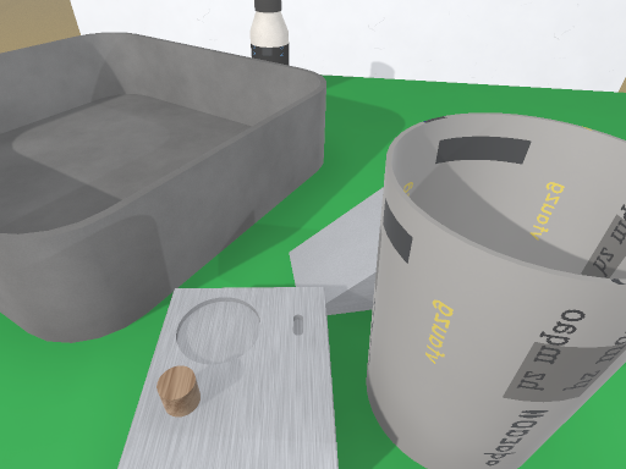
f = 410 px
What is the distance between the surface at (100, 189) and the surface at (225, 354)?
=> Approximately 8.9 in
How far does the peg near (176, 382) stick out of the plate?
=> Approximately 0.5 in
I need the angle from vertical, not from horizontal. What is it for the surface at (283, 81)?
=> Approximately 0°
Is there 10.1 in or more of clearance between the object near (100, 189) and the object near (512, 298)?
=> No
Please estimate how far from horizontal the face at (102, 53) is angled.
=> Approximately 90°
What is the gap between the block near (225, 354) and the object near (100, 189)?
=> Approximately 1.0 in
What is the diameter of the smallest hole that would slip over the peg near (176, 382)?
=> Approximately 0.6 in
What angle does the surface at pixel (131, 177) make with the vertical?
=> Approximately 90°
